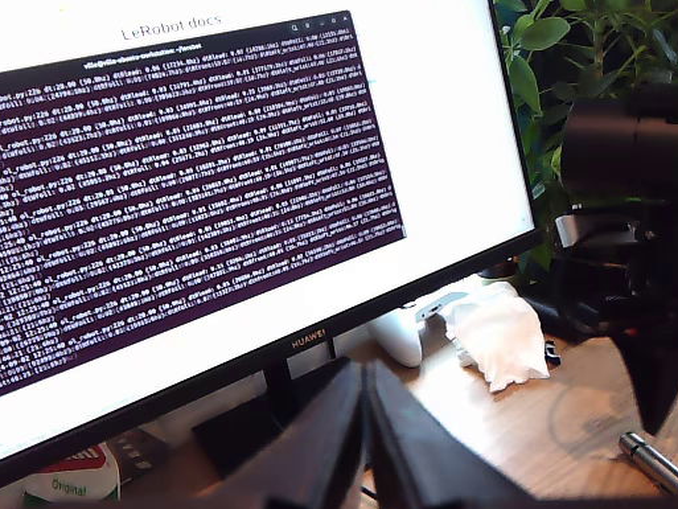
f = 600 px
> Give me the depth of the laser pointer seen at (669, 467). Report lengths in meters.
approximately 0.420m
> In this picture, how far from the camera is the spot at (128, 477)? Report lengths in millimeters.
approximately 569mm
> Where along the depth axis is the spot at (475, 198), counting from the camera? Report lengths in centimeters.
approximately 57.2cm
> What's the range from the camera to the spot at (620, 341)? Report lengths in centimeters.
approximately 39.7cm
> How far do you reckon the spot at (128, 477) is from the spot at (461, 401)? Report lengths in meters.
approximately 0.324m
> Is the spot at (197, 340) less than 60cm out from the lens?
yes
